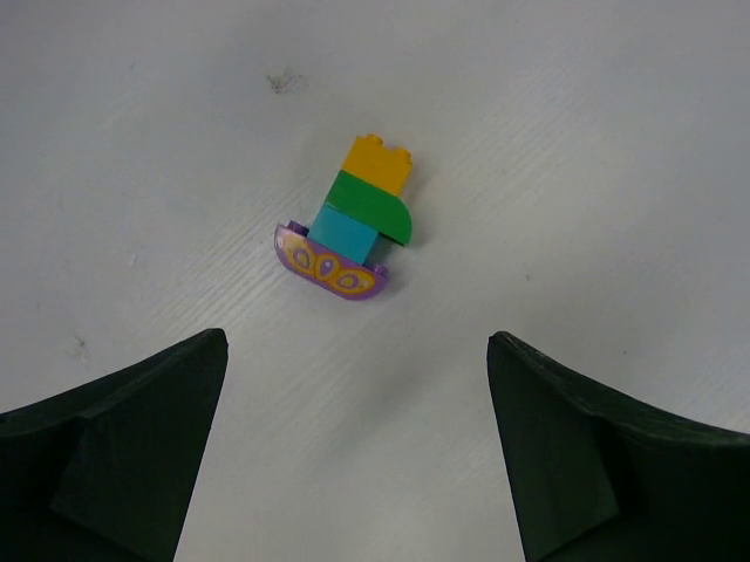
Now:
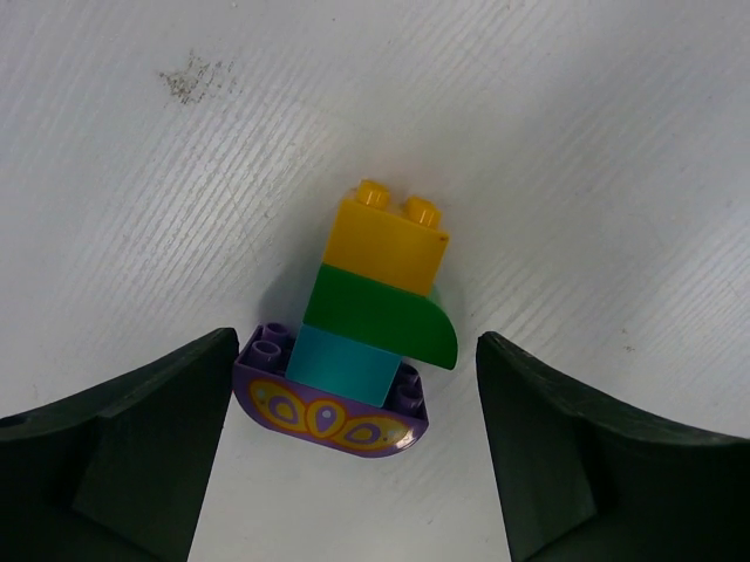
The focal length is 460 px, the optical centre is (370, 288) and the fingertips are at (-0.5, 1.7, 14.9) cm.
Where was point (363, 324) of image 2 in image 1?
[357, 207]
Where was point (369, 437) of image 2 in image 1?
[351, 284]
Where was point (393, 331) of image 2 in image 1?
[374, 214]
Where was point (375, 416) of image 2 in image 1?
[357, 270]
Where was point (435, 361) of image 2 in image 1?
[396, 237]
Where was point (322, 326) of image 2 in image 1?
[333, 206]
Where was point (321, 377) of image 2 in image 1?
[328, 239]
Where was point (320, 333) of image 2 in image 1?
[331, 211]
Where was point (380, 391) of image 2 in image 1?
[362, 253]
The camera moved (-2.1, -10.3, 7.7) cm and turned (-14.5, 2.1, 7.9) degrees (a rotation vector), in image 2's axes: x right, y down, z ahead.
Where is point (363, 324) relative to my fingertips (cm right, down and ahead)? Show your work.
Same point in image 1: (357, 207)
Lens distortion: small
Corrected for the turn = (357, 207) rotated by (14.5, -2.1, -7.9) degrees = (318, 83)
Shift in y = 83 − 324 = -241 px
Pixels from centre = 83 − 288 = -205 px
Depth = (focal length × move down − pixels from centre × move ahead) / shift = (460 × (-10.3) − (-205) × 7.7) / (-241) = (-4738 − (-1578.5)) / (-241) = -3159.5 / (-241) = 13.1 cm
Right of the camera = (x − centre x) × depth / focal length = (363 − 370) × 13.1 / 460 = -0.2 cm
Down from the camera = (y − centre y) × depth / focal length = (324 − 288) × 13.1 / 460 = 1.0 cm
From the fingertips = (right, down, depth) − fingertips = (-0.2, 1.0, 13.1) − (-0.5, 1.7, 14.9) = (0.3, -0.7, -1.8) cm
Between the fingers? no
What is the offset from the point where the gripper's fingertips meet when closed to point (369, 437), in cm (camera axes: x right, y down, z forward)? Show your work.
Same point in image 1: (351, 284)
Lens distortion: small
Corrected for the turn = (351, 284) rotated by (14.5, -2.1, -7.9) degrees = (324, 169)
Shift in y = 169 − 437 = -268 px
Pixels from centre = 169 − 288 = -119 px
Depth = (focal length × move down − pixels from centre × move ahead) / shift = (460 × (-10.3) − (-119) × 7.7) / (-268) = (-4738 − (-916.3)) / (-268) = -3821.7 / (-268) = 14.3 cm
Right of the camera = (x − centre x) × depth / focal length = (369 − 370) × 14.3 / 460 = 0.0 cm
Down from the camera = (y − centre y) × depth / focal length = (437 − 288) × 14.3 / 460 = 4.6 cm
From the fingertips = (right, down, depth) − fingertips = (0.0, 4.6, 14.3) − (-0.5, 1.7, 14.9) = (0.5, 2.9, -0.6) cm
Between the fingers? maybe
